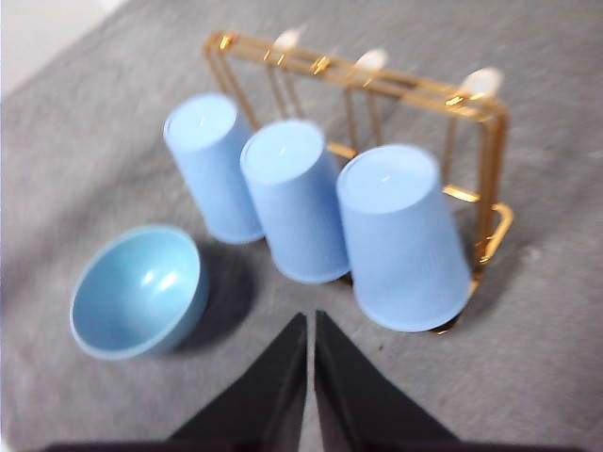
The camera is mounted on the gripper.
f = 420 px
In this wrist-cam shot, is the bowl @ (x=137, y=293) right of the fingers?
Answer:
No.
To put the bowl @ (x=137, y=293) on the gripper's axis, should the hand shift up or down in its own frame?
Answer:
down
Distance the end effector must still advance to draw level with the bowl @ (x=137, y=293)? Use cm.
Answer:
25.0
